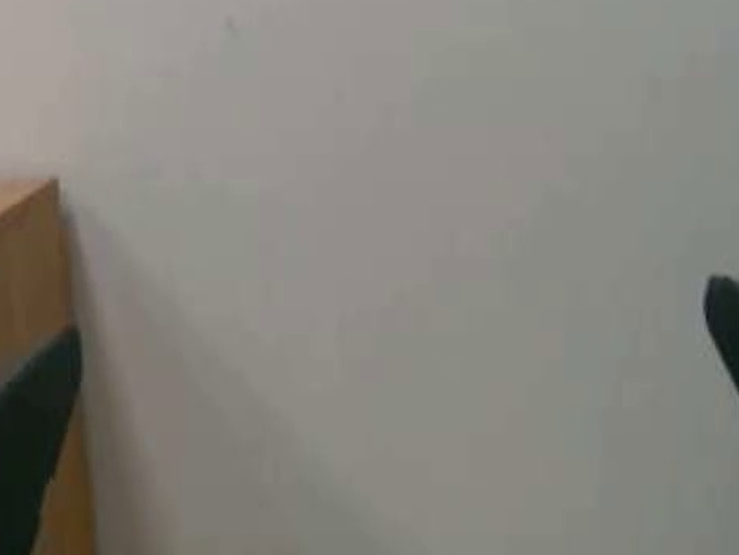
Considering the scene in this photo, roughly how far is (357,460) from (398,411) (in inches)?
2.38

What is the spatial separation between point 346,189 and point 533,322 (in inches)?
8.71

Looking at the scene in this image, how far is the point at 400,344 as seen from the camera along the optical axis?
808 mm

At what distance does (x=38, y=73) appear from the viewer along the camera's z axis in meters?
0.73

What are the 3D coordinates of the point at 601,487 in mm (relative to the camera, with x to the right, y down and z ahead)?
(251, 171, 852)

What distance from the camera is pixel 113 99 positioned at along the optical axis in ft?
2.44

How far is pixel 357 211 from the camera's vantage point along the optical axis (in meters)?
0.78

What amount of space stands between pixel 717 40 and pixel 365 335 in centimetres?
41.0

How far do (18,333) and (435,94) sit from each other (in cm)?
41.6

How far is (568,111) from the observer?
2.516 feet

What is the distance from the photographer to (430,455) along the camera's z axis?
0.83m

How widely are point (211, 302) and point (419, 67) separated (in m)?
0.28

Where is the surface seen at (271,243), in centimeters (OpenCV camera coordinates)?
(-9.9, -2.6, 77.9)

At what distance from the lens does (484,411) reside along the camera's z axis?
0.83m

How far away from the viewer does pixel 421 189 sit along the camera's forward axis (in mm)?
775

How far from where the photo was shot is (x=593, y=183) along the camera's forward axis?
0.78m

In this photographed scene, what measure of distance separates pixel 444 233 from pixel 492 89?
0.385ft

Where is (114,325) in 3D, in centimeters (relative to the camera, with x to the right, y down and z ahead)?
(-26.3, 3.7, 78.7)
